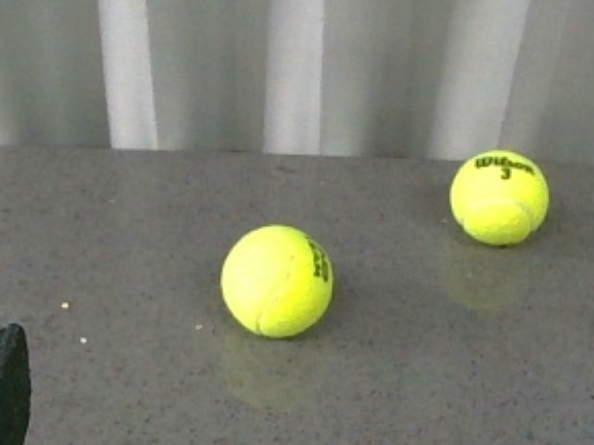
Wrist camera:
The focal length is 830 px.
Question: In terms of depth, which comes first from the camera: the point at (559,332) or the point at (392,64)?
Answer: the point at (559,332)

Question: What's the camera's distance to the point at (116,349)?
Answer: 49.1 cm

Question: Estimate the camera's range to the point at (108,349).
Answer: 49.1 cm

Question: The point at (178,116) is less than 31 cm from camera, true? True or false?
Answer: false

Question: From where this photo was taken, how far away is the point at (300,246)?
Answer: 48.8 cm

